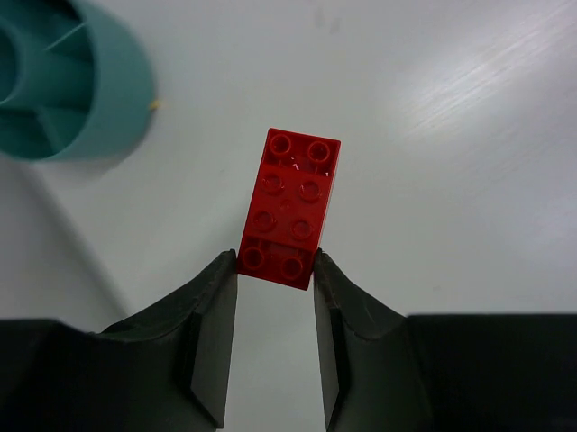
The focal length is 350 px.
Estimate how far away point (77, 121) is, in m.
0.317
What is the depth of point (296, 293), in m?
0.367
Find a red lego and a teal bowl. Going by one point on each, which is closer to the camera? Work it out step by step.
Red lego: pixel (283, 229), depth ≈ 14.7 cm
Teal bowl: pixel (77, 81), depth ≈ 30.2 cm
Comparison: 14.7 < 30.2
Closer to the camera: red lego
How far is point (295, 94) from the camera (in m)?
0.332
